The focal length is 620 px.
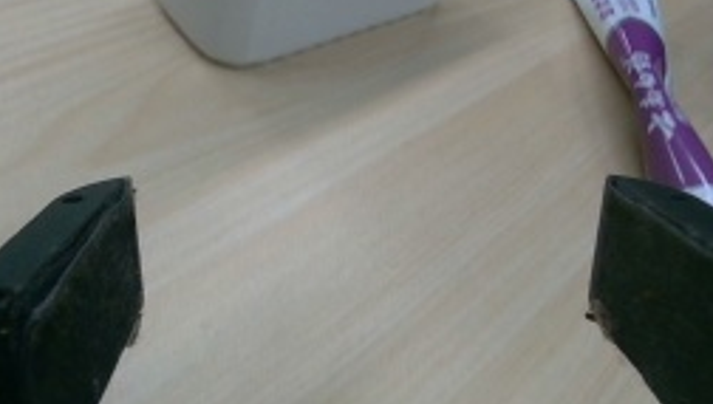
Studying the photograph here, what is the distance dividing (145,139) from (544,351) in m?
0.155

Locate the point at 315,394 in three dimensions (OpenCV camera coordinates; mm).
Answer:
(-12, 55, 179)

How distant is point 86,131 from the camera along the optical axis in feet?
0.685

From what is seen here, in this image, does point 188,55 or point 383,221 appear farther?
point 188,55

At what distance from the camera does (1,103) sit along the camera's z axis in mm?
205

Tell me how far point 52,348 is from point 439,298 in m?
0.158

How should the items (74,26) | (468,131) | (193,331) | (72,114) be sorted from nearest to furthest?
(193,331)
(72,114)
(74,26)
(468,131)

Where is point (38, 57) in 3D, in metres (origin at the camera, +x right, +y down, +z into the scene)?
(-0.121, -0.055, 0.222)

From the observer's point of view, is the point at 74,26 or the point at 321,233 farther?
the point at 74,26

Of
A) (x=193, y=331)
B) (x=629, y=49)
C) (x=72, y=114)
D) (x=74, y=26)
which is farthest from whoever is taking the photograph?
(x=629, y=49)

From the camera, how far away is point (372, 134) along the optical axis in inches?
9.81

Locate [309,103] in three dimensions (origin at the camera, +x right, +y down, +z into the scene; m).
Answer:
(-0.019, -0.041, 0.249)

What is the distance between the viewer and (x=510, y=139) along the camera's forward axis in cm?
27.2

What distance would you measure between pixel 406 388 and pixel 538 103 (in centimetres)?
16.4

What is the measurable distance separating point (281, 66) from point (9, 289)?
0.675 ft

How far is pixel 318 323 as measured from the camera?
192mm

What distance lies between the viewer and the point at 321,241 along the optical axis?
0.211 meters

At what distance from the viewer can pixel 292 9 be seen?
0.236m

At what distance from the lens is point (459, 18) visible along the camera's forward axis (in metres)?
0.320

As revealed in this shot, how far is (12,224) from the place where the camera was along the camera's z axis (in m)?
0.181

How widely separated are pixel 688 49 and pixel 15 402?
400 millimetres

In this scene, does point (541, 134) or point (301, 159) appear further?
point (541, 134)

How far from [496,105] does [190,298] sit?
16.8 centimetres
